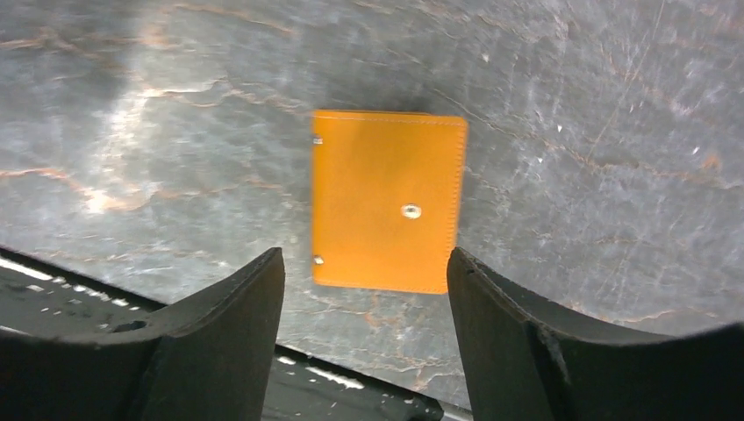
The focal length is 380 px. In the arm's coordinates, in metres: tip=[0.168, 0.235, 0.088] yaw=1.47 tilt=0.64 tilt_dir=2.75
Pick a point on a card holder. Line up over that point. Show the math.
Card holder: at (389, 202)
Spot straight below the gripper: (342, 209)
Gap right in the image: about 0.025 m
Gap up in the image: about 0.006 m
Image right, in the arm's axes = (cos(yaw), sin(yaw)) = (cos(1.47), sin(1.47)) = (0.101, 0.995)
Image up, in the arm's axes = (-sin(yaw), cos(yaw)) = (-0.995, 0.101)
Move = gap right * image right + gap up * image up = 0.025 * (0.101, 0.995) + 0.006 * (-0.995, 0.101) = (-0.003, 0.025) m
Goal = tip + move = (0.168, 0.235) + (-0.003, 0.025) = (0.165, 0.260) m
Distance to move = sqrt((-0.003)^2 + 0.025^2) = 0.025 m
Lined up before the move (within 0.02 m)? 0.025 >= 0.02, so no
